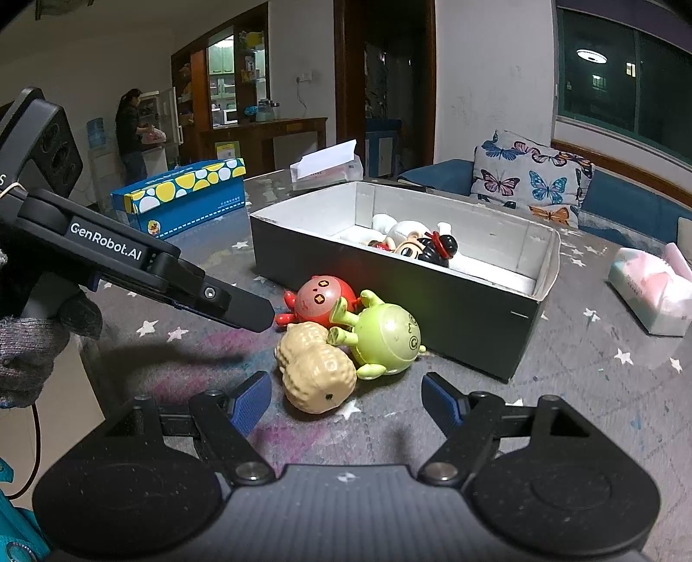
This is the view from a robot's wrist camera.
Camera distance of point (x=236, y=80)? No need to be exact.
9ft or so.

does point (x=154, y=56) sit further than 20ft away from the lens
No.

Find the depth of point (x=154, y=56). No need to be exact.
That's 10ft.

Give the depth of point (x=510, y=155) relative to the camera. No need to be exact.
It's 5ft away.

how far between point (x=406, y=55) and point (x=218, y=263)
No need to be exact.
Around 13ft.

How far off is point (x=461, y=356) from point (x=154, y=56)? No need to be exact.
Around 17ft.

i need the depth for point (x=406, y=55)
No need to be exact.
It's 10ft away.

